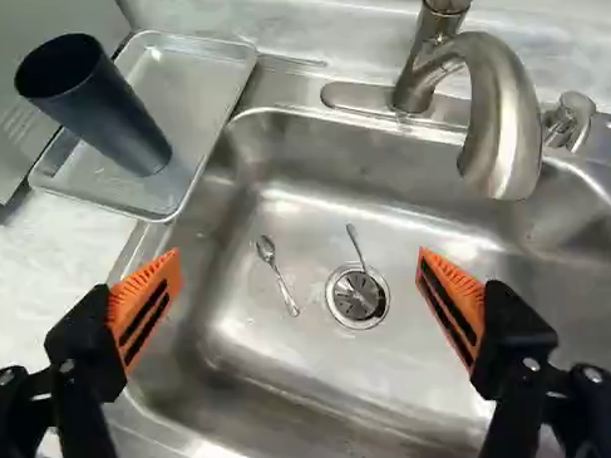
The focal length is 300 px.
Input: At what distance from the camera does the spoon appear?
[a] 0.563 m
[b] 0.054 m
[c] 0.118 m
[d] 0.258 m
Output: [a]
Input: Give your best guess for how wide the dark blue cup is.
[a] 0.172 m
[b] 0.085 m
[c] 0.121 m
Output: [b]
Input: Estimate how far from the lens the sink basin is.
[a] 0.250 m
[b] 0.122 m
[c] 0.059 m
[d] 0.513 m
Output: [d]
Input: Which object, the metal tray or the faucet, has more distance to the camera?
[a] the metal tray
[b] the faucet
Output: [a]
